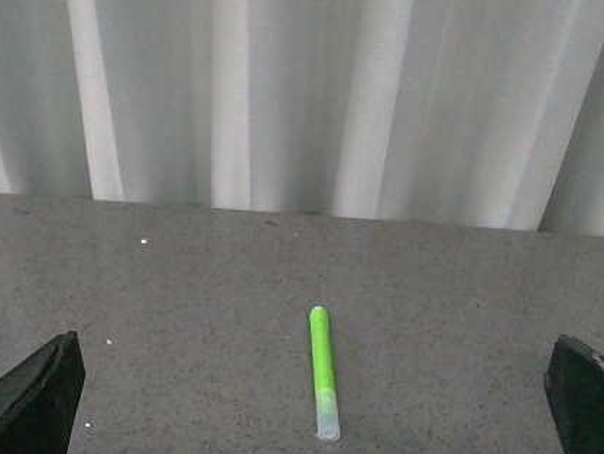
[request] Give me the depth of the spot at 295,315. Round it.
[reply] I'd say 21 inches.
[request] If you measured straight from the spot at 399,123 to the spot at 578,337 with a ruler, what would you get? Round it.
[reply] Looks like 11 inches.
[request] what's the real distance the spot at 94,158 to the spot at 505,88
Round it.
[reply] 18 inches or so.
[request] Depth to the spot at 505,88, please. Round it.
[reply] Somewhere near 25 inches.
[request] Compute the depth of the spot at 200,149 in camera coordinates. Round it.
[reply] Estimated at 27 inches.
